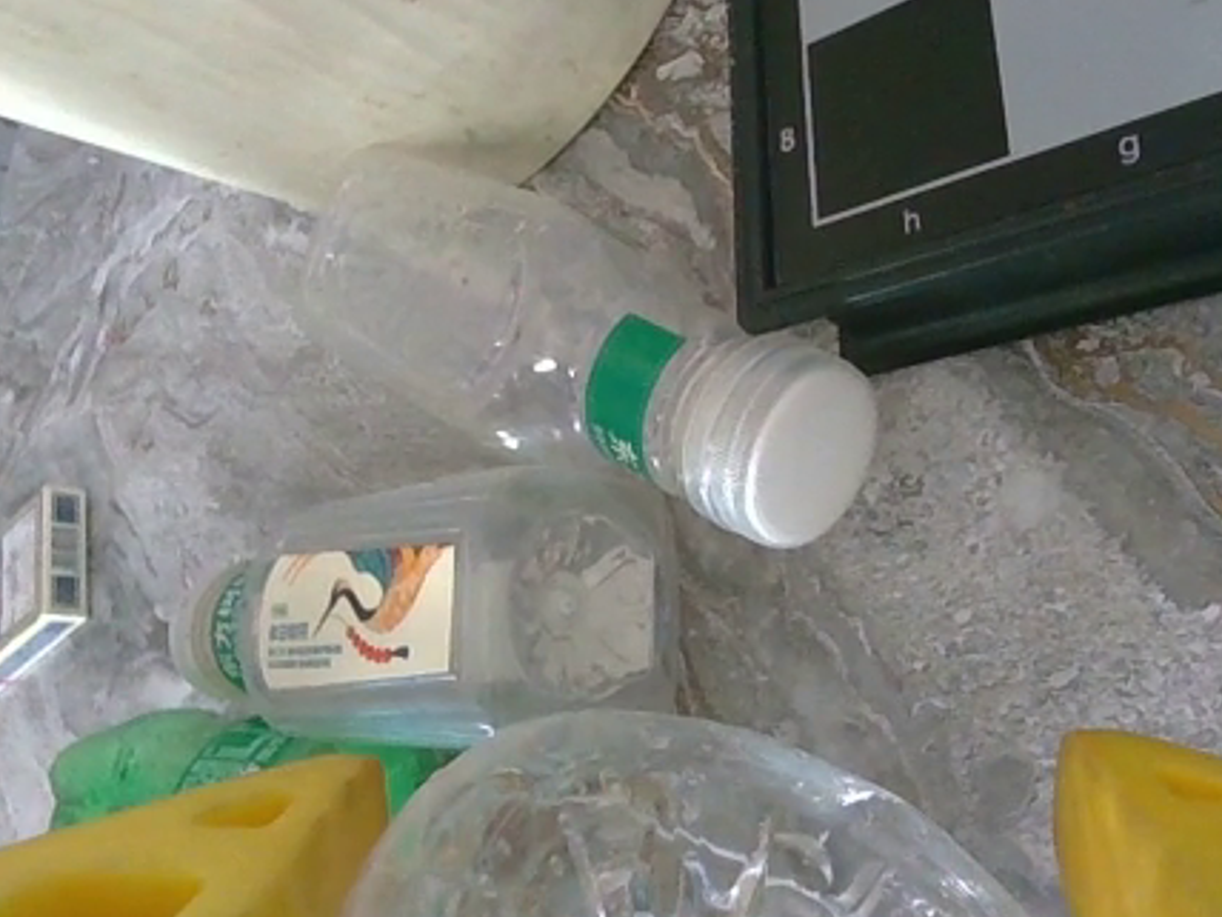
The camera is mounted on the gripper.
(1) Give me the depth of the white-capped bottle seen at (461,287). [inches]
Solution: approximately 10.1 in
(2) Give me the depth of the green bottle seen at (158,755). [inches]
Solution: approximately 11.3 in
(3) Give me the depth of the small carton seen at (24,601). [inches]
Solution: approximately 17.9 in
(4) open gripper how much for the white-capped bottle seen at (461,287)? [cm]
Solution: approximately 5.0 cm
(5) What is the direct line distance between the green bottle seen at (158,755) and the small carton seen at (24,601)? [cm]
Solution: approximately 21.6 cm
